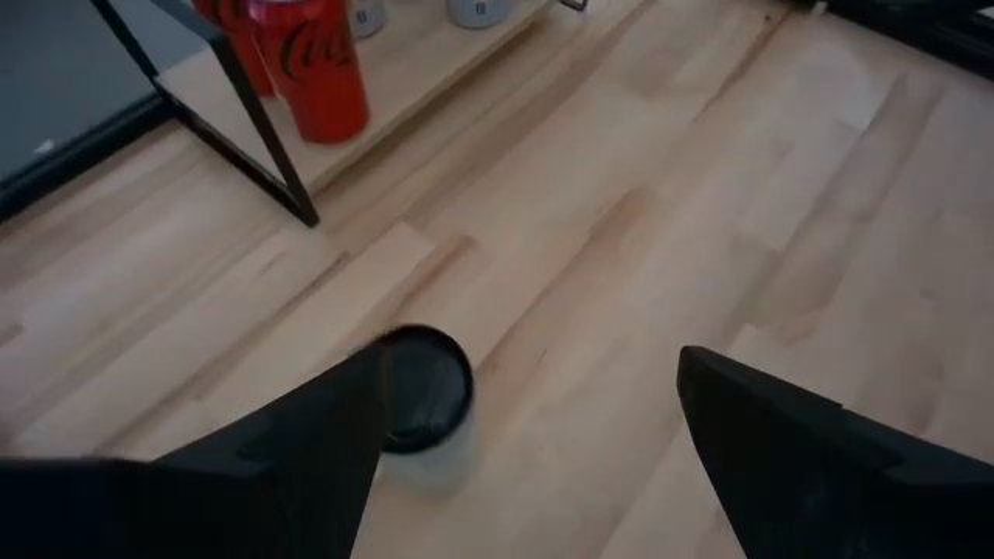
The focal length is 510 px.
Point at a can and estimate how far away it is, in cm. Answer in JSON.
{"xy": [423, 395], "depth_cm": 20.7}
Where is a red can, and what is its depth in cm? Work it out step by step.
Location: (319, 70)
Edge pixels: (268, 76), (356, 58)
Size in pixels = sqrt((356 - 268)^2 + (76 - 58)^2) = 90 px
True size ≈ 6.1 cm
Depth = focal length * true size / size in pixels = 510 * 6.1 / 90 = 34.6 cm
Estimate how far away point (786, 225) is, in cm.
44.5
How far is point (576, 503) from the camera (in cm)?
33.4
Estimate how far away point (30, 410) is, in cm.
34.3
